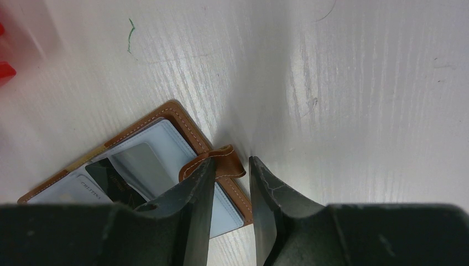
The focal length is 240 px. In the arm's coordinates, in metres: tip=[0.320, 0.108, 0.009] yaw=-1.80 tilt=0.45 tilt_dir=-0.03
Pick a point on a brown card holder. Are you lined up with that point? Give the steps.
Brown card holder: at (230, 170)
Where the gripper would land: (230, 160)
Offset right in the picture: about 0.000 m
Offset up in the picture: about -0.007 m
Picture right, in the arm's axes = (cos(yaw), sin(yaw)) = (cos(-1.80), sin(-1.80)) = (-0.227, -0.974)
Picture up, in the arm's axes = (-sin(yaw), cos(yaw)) = (0.974, -0.227)
Move = offset right * picture right + offset up * picture up = 0.000 * (-0.227, -0.974) + (-0.007) * (0.974, -0.227) = (-0.007, 0.002) m
New position = tip + move = (0.320, 0.108) + (-0.007, 0.002) = (0.313, 0.110) m
Length of the move = sqrt((-0.007)^2 + 0.002^2) = 0.007 m
Lined up (within 0.02 m)? 0.007 < 0.02, so yes
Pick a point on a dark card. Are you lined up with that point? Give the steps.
Dark card: at (121, 193)
Where the gripper would land: (230, 160)
Offset right in the picture: about -0.077 m
Offset up in the picture: about -0.030 m
Picture right, in the arm's axes = (cos(yaw), sin(yaw)) = (cos(-1.80), sin(-1.80)) = (-0.227, -0.974)
Picture up, in the arm's axes = (-sin(yaw), cos(yaw)) = (0.974, -0.227)
Move = offset right * picture right + offset up * picture up = -0.077 * (-0.227, -0.974) + (-0.030) * (0.974, -0.227) = (-0.012, 0.082) m
New position = tip + move = (0.320, 0.108) + (-0.012, 0.082) = (0.308, 0.190) m
Length of the move = sqrt((-0.012)^2 + 0.082^2) = 0.083 m
Lined up (within 0.02 m)? 0.083 >= 0.02, so no
